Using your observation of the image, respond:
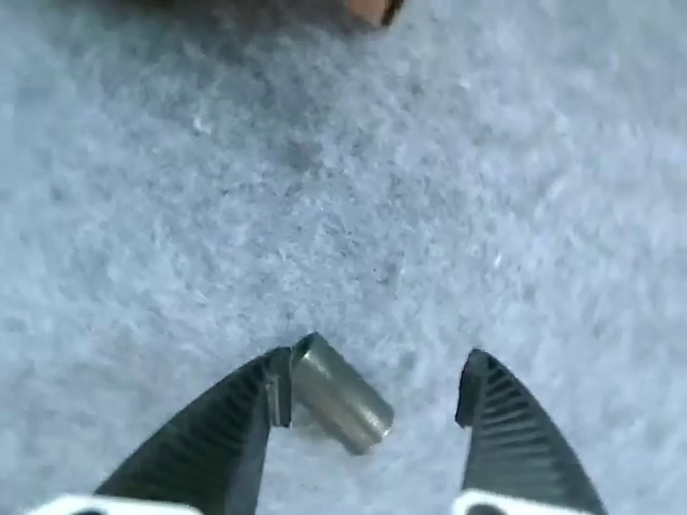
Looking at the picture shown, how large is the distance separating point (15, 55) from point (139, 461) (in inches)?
4.50

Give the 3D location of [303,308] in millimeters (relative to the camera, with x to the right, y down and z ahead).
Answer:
(-15, 16, 146)

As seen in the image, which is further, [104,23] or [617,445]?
[617,445]

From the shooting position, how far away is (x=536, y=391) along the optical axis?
159mm

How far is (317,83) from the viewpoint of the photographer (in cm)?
13.6

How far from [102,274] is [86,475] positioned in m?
0.064

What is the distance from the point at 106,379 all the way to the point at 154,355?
1.6 cm

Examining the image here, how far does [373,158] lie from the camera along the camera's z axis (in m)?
0.140

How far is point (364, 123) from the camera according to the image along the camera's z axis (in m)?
0.138

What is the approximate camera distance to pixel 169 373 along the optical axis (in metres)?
0.146

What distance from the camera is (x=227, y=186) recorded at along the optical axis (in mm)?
139

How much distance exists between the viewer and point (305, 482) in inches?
6.14

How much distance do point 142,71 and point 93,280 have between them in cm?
6.0

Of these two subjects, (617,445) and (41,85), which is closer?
(41,85)

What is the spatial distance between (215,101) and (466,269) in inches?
3.46

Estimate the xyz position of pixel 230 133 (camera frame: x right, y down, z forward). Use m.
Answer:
(-0.034, -0.035, 0.136)

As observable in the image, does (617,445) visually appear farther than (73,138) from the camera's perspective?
Yes

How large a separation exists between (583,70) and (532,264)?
58mm

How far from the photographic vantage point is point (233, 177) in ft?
0.454

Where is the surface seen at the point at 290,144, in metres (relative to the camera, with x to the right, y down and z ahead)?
(-0.017, -0.032, 0.138)

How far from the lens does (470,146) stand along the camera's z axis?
0.141 m
